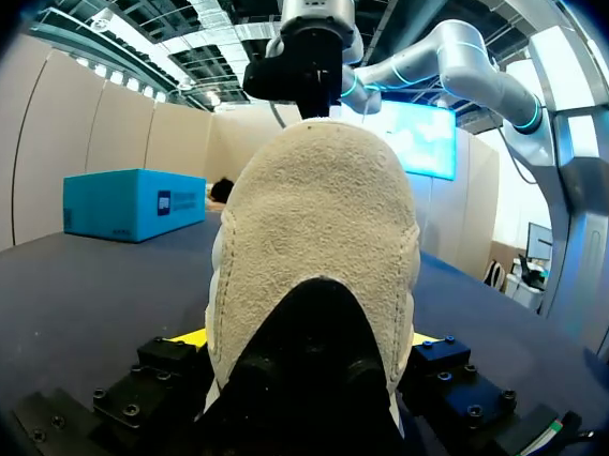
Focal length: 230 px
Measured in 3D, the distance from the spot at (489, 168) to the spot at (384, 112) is 1.64 m.
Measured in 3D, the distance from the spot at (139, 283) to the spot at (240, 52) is 4.67 m.
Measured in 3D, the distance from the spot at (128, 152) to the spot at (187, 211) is 1.97 m.
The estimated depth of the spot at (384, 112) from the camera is 1.72 m.
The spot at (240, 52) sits 3.23 m from the camera.
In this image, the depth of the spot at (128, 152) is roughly 1.68 m.
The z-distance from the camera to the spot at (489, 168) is 2.05 m.
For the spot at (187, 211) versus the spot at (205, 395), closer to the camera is the spot at (205, 395).
